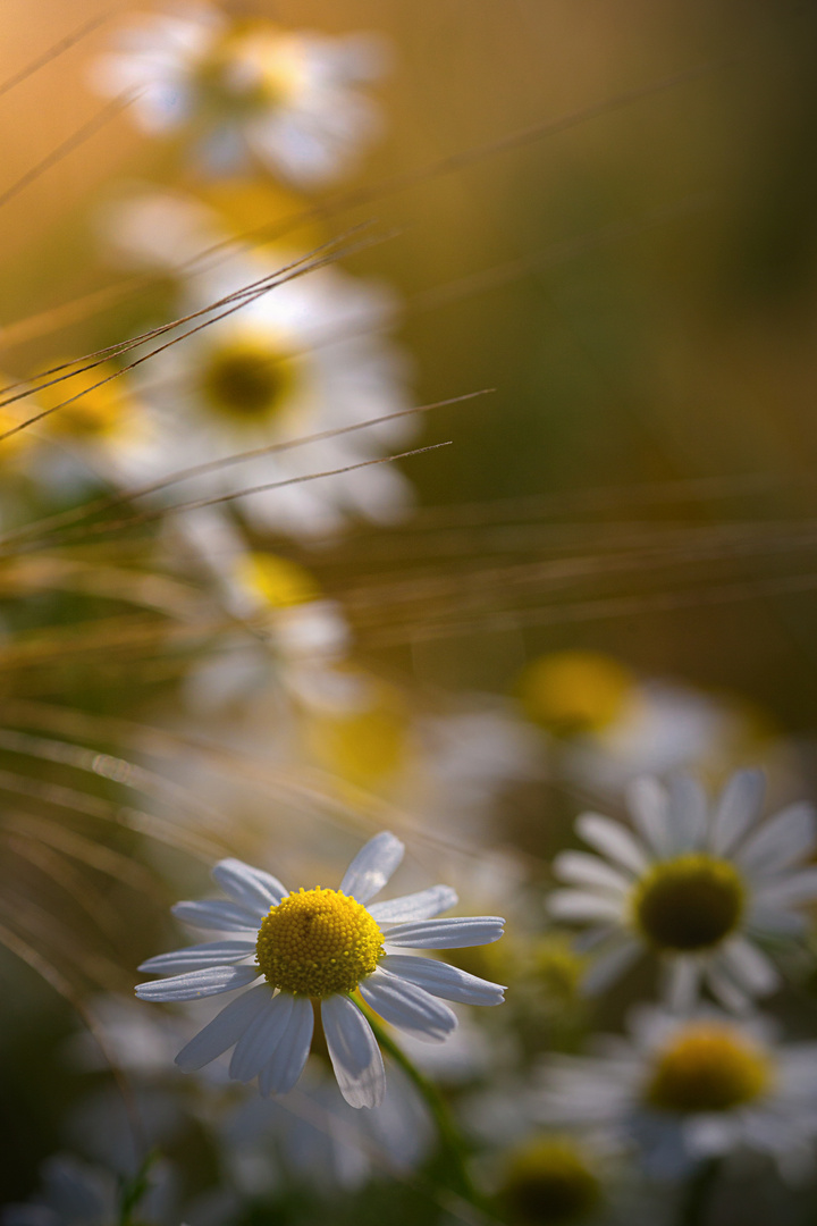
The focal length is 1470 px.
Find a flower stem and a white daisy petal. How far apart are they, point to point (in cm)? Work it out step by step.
Flower stem: pixel (434, 1107), depth ≈ 11.2 cm
White daisy petal: pixel (199, 983), depth ≈ 9.7 cm
Offset across the image ≈ 2.0 cm
Depth offset = 11.2 - 9.7 = 1.5 cm
Straight-line distance = √(offset across the image² + depth offset²) = √(2.0² + 1.5²) = 2.5 cm
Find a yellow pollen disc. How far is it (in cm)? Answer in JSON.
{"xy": [319, 943], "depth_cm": 9.9}
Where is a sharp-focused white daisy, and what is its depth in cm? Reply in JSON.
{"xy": [320, 972], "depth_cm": 9.8}
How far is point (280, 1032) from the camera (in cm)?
9.7
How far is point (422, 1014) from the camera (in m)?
0.095
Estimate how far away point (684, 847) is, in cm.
13.5
